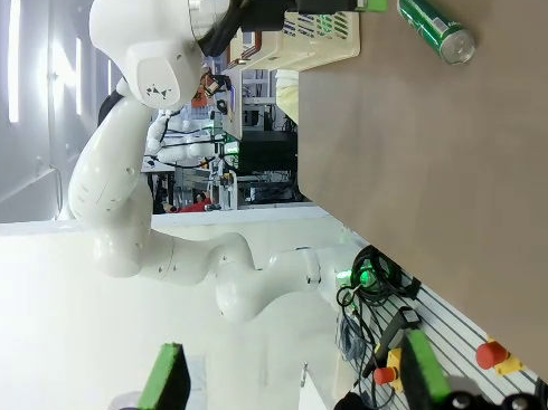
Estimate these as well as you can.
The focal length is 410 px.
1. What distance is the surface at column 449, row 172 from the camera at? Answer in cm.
About 51.2 centimeters
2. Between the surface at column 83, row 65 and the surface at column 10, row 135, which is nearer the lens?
The surface at column 10, row 135
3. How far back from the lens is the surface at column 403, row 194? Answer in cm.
About 63.2 centimeters
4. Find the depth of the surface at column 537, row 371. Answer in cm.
About 34.9 centimeters
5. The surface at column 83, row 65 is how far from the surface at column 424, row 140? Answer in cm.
About 374.0 centimeters
